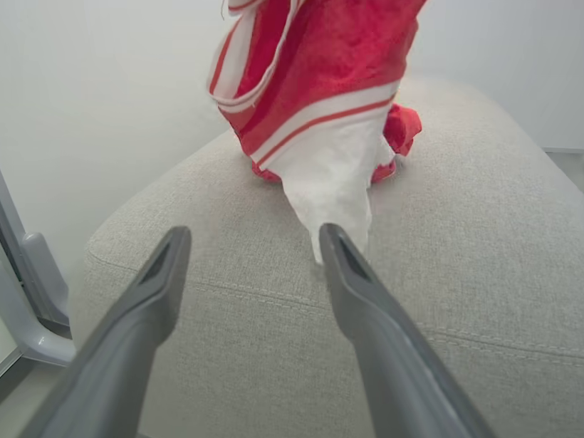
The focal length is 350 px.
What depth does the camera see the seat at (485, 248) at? 11 in
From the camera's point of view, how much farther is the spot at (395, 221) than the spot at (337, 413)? 2 in
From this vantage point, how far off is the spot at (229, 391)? 12 in
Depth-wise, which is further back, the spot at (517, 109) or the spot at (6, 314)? the spot at (517, 109)
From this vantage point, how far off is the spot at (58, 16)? 22 in
